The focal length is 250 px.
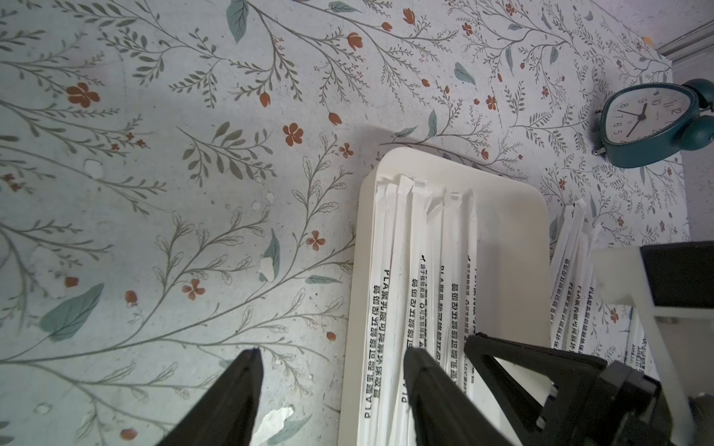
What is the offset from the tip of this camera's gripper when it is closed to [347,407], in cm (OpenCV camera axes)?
(0.3, 7.2, 8.0)

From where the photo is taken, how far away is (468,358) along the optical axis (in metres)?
0.214

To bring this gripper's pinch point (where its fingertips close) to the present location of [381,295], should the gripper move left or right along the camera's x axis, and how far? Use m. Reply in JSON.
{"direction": "right", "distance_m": 0.030}

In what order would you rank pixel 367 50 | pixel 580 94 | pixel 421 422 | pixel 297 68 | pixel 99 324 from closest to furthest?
pixel 421 422
pixel 99 324
pixel 297 68
pixel 367 50
pixel 580 94

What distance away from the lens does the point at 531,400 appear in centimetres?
17.6

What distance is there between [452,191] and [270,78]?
0.581ft

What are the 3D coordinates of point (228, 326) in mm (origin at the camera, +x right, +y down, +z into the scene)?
(-74, 65, 163)

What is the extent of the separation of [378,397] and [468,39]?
342 mm

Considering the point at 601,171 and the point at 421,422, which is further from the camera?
the point at 601,171

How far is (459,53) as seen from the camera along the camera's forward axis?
0.878 ft

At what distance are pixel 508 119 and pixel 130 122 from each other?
0.354 metres

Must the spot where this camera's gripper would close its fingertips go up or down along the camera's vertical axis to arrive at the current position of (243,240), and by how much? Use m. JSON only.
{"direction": "up", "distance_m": 0.038}

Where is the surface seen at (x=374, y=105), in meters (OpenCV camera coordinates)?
(0.028, -0.096, 0.222)

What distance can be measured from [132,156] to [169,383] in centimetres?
13.1

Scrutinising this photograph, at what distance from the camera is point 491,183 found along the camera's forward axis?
221 millimetres

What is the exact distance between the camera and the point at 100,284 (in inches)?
5.60

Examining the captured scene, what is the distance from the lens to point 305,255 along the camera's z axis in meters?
0.186

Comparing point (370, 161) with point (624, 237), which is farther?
point (624, 237)

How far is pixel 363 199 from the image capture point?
0.199 m

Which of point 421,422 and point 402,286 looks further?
point 402,286

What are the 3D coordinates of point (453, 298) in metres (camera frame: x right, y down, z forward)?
(0.097, 0.064, 0.220)

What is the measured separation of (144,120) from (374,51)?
0.621 feet

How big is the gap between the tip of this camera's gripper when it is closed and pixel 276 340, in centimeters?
9.5

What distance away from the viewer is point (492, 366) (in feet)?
0.658

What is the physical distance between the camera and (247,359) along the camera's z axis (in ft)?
0.278

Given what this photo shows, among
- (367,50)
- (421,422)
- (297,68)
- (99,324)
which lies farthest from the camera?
(367,50)

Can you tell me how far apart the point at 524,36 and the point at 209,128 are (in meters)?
0.383
